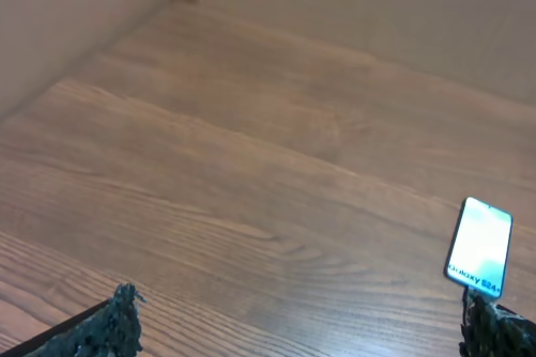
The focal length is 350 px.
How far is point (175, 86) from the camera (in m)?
0.634
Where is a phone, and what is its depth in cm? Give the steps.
Pixel: (480, 244)
Endpoints: (452, 239), (507, 254)
Span in pixels = sqrt((507 - 452)^2 + (254 - 239)^2) = 57 px
Physical span: about 8.1 cm
Depth = focal length * physical span / span in pixels = 350 * 8.1 / 57 = 49.7 cm
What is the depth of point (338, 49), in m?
0.800
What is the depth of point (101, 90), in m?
0.600
